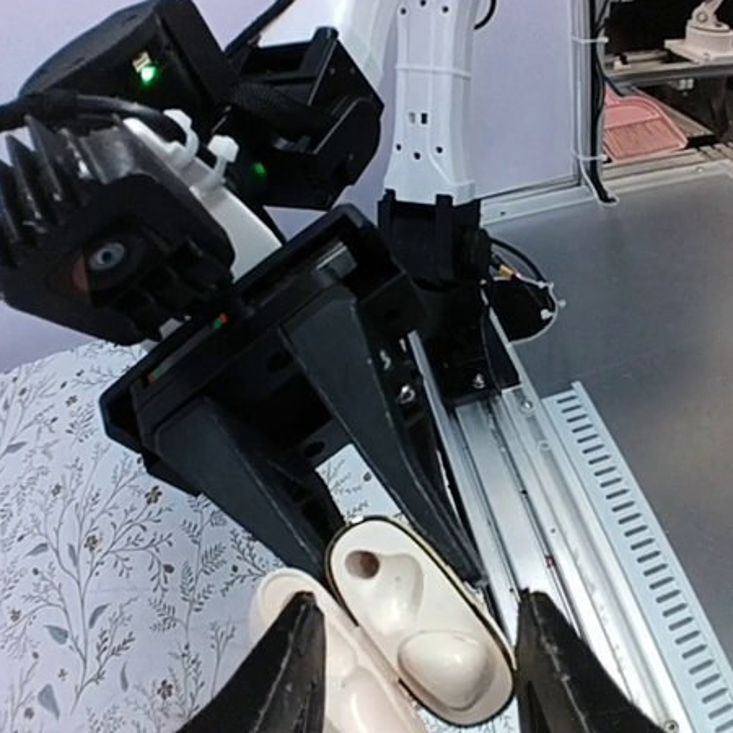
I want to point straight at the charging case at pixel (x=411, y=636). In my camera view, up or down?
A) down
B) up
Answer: A
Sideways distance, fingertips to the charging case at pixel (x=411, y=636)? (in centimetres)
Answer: left by 0.2 cm
